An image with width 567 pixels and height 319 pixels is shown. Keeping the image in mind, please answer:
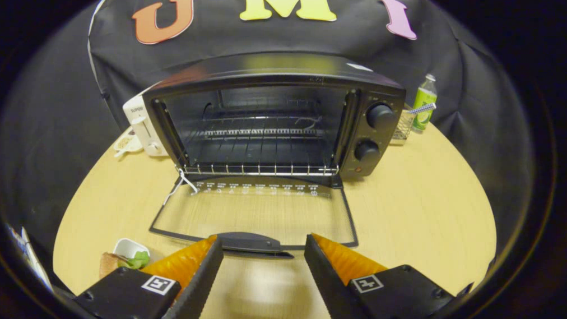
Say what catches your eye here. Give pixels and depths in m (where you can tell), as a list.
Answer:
- toaster oven door (255, 213): 0.263 m
- white appliance (144, 126): 0.281 m
- green bottle (423, 99)
- wire rack (260, 132)
- small white dish (130, 248): 0.161 m
- thin white string (191, 185)

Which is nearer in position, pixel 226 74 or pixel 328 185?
pixel 226 74

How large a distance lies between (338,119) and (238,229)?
0.226m

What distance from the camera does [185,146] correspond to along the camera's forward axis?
10.76 inches

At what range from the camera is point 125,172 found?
327 millimetres

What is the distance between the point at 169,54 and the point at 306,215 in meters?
0.755

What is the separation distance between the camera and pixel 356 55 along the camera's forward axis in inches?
20.78

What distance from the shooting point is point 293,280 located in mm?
174

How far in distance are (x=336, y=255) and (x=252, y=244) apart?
117 millimetres

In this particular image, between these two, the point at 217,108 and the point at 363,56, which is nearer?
the point at 217,108

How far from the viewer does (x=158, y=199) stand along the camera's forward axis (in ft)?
0.896

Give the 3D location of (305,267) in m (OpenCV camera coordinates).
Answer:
(0.032, 0.156, 0.190)

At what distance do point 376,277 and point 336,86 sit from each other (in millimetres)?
203

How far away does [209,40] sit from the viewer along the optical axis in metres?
0.464

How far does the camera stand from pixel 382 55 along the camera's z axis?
1.688ft

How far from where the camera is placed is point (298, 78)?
0.178 metres

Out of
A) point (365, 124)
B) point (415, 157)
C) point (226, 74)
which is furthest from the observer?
point (415, 157)

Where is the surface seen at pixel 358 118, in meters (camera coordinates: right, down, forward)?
(0.095, -0.060, 0.209)
